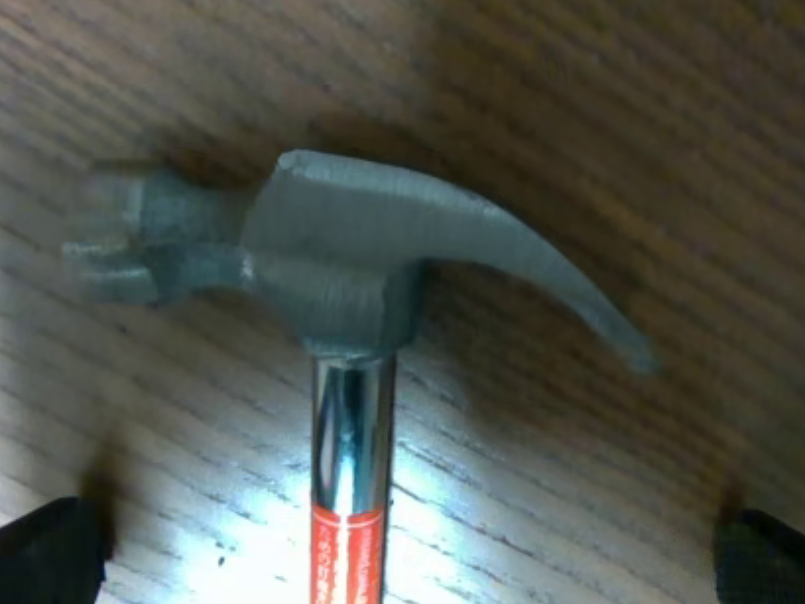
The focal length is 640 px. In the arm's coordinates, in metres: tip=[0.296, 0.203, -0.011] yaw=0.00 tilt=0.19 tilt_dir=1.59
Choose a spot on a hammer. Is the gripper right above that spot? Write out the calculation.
Hammer: pixel (323, 242)
Where the gripper would land: (406, 533)
Error right in the picture ≈ -0.009 m
Error up in the picture ≈ 0.047 m
Picture right, in the arm's axes = (cos(yaw), sin(yaw)) = (cos(0.00), sin(0.00)) = (1.000, 0.000)
Picture up, in the arm's axes = (-sin(yaw), cos(yaw)) = (0.000, 1.000)
Move = error right × picture right + error up × picture up = -0.009 × (1.000, 0.000) + 0.047 × (0.000, 1.000) = (-0.009, 0.047) m
New position = tip + move = (0.296, 0.203) + (-0.009, 0.047) = (0.287, 0.250) m
Length of the move = √((-0.009)² + 0.047²) = 0.048 m
Lined up (within 0.02 m)? 0.048 ≥ 0.02, so no
